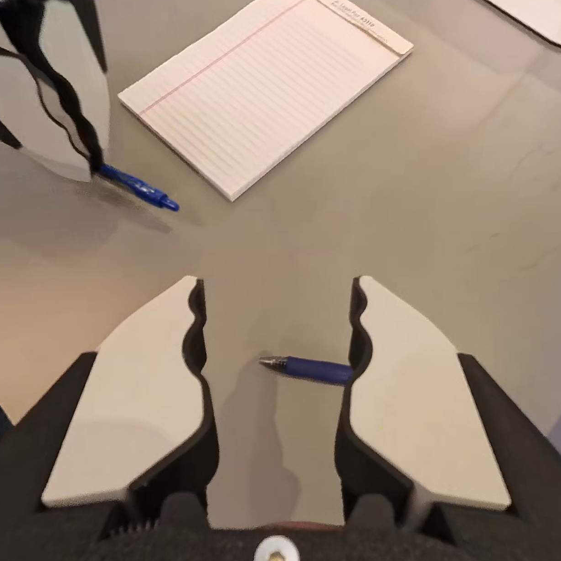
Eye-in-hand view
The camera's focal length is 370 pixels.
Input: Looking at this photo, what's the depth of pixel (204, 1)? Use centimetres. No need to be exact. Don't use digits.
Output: Thirty-four centimetres
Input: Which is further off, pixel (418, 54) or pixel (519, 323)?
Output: Pixel (418, 54)
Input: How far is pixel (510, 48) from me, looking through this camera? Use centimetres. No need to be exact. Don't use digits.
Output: Thirty-two centimetres
